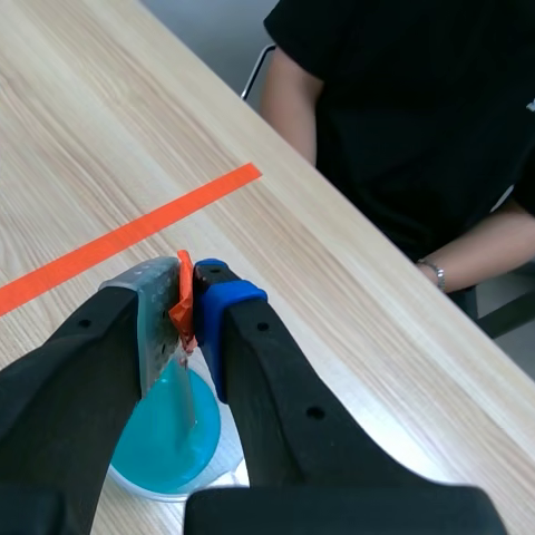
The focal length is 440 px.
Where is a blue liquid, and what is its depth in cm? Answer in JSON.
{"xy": [158, 456], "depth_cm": 26.5}
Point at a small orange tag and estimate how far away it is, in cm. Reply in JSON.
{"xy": [181, 312], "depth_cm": 11.9}
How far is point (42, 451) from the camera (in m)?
0.07
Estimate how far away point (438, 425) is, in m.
0.36
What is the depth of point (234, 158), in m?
0.45
